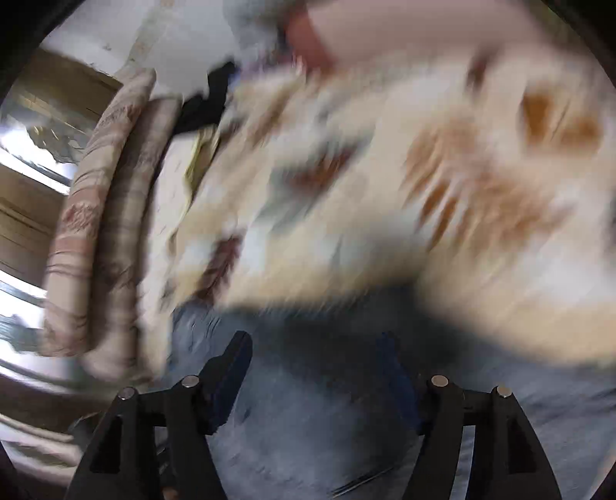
Which is closest to the camera between the spot at (x=308, y=424) and the blanket at (x=384, y=192)?
Pretty sure it's the spot at (x=308, y=424).
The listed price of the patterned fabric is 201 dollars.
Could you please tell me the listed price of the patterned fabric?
201 dollars
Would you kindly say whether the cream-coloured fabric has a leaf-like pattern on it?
Yes, it does.
How far does the camera sit from the spot at pixel (x=148, y=297), in mm?
It's 380 mm away.
how far the spot at (x=308, y=424) from the spot at pixel (x=111, y=207)
Give it in mm.
About 503 mm, straight-line.
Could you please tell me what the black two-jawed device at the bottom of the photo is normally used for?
It is normally used for gripping and picking up objects.
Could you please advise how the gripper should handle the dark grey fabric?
Pinch a fold gently and lift slowly.
